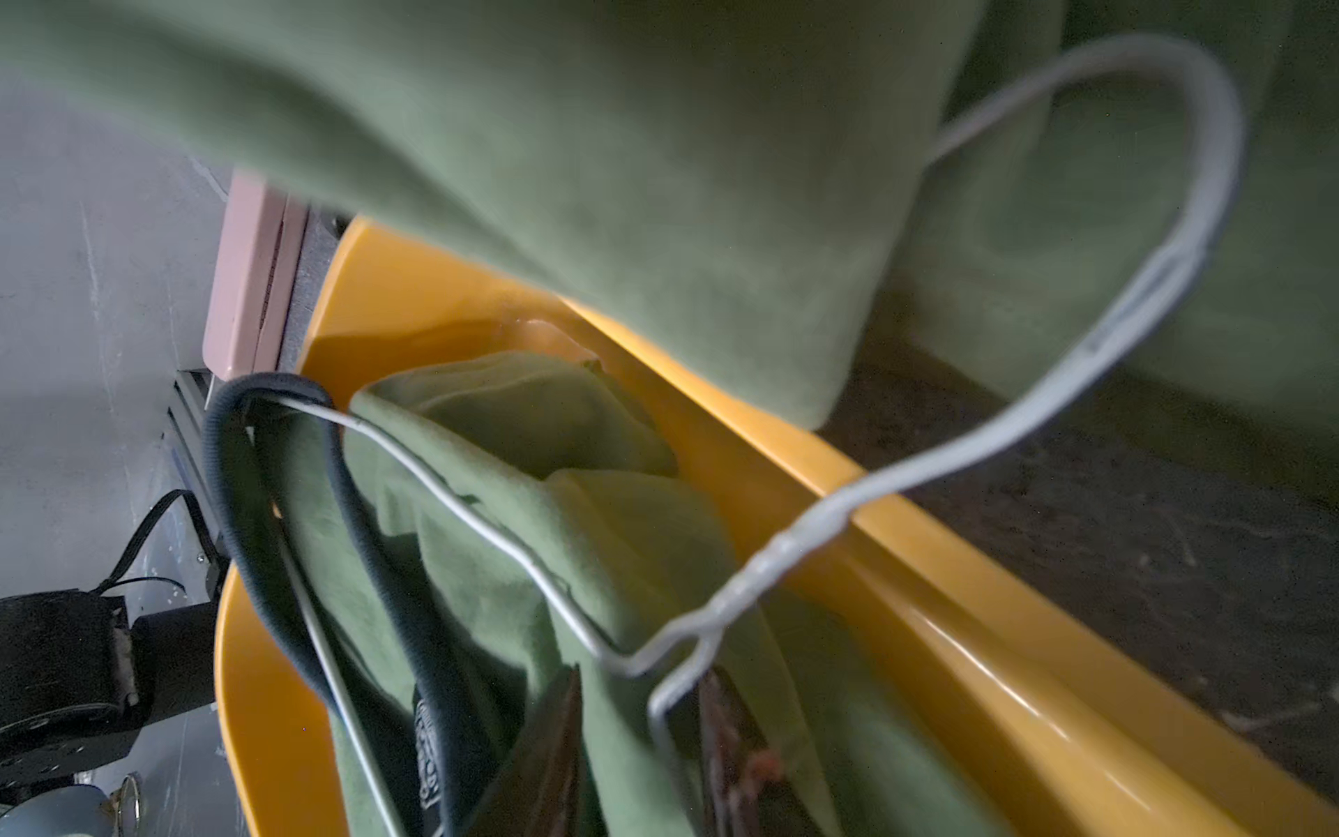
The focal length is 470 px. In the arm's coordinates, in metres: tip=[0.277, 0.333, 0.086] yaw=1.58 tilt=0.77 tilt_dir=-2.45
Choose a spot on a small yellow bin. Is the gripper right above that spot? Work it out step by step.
Small yellow bin: pixel (1085, 748)
Going straight down, the gripper lands at: (648, 686)
Offset right in the image ≈ 0.079 m
Offset up in the image ≈ -0.017 m
Image right, in the arm's axes = (cos(yaw), sin(yaw)) = (cos(1.58), sin(1.58)) = (-0.009, 1.000)
Image up, in the arm's axes = (-sin(yaw), cos(yaw)) = (-1.000, -0.009)
Move = offset right × image right + offset up × image up = 0.079 × (-0.009, 1.000) + (-0.017) × (-1.000, -0.009) = (0.016, 0.079) m
New position = tip + move = (0.277, 0.333) + (0.016, 0.079) = (0.293, 0.412) m
Length of the move = √(0.016² + 0.079²) = 0.081 m
Lined up (within 0.02 m)? 0.081 ≥ 0.02, so no
